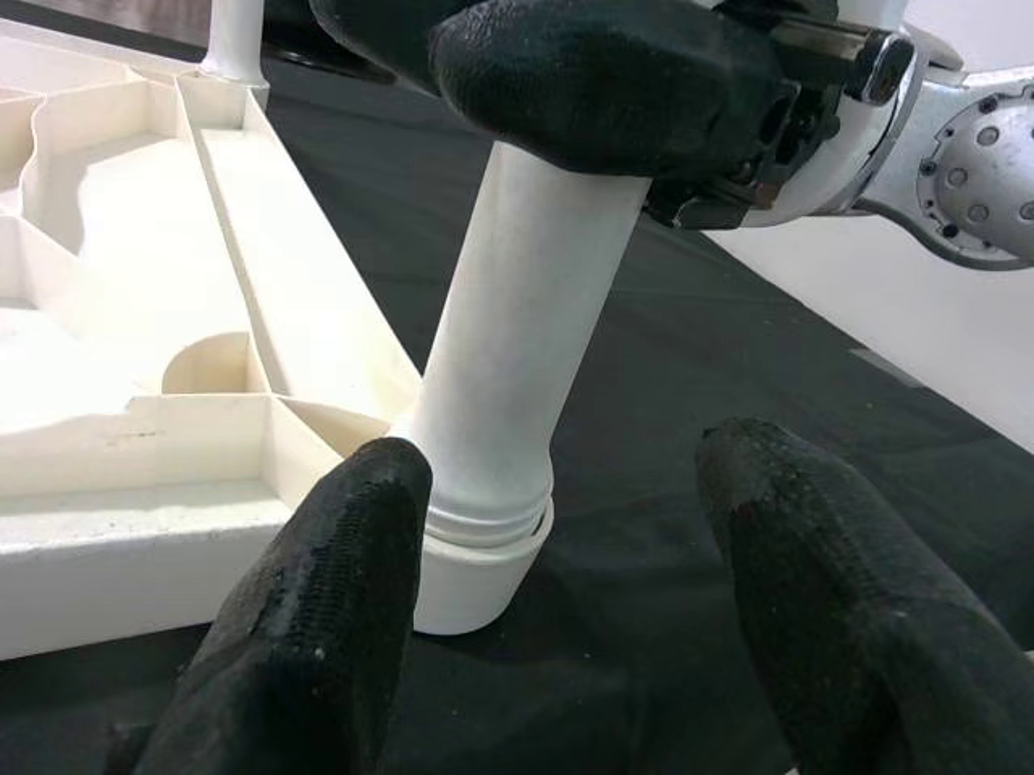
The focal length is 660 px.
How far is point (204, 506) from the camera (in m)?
0.174
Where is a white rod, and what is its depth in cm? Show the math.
Pixel: (235, 31)
Opposite edges: (209, 42), (260, 42)
Apparent size = 260 - 209 = 51 px
True size ≈ 3.9 cm
Distance from the camera = focal length × true size / apparent size = 660 × 3.9 / 51 = 50.5 cm
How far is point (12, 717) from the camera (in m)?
0.137
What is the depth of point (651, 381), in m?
0.385
